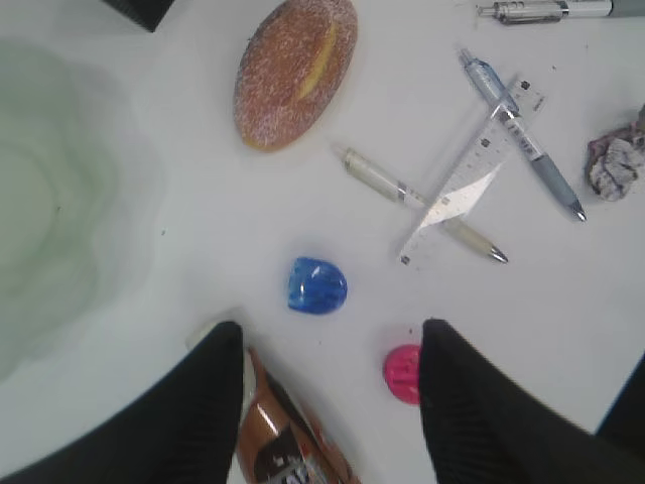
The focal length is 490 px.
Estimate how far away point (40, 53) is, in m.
0.309
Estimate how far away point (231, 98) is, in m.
0.361
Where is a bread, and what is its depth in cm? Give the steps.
Position in the image: (296, 57)
Edge pixels: (248, 47), (334, 90)
Apparent size = sqrt((334 - 248)^2 + (90 - 47)^2) = 96 px
Real size ≈ 5.9 cm
Depth = focal length * real size / apparent size = 490 * 5.9 / 96 = 30.1 cm
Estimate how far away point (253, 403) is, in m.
0.306
